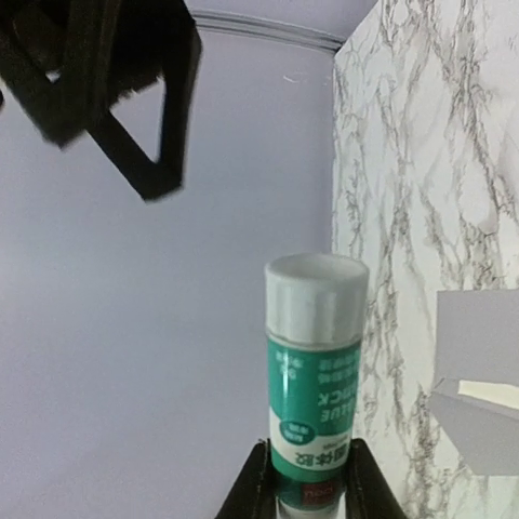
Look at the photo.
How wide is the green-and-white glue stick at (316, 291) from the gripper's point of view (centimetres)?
about 1.7 cm
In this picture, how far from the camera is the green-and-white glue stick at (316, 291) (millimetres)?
about 59 mm
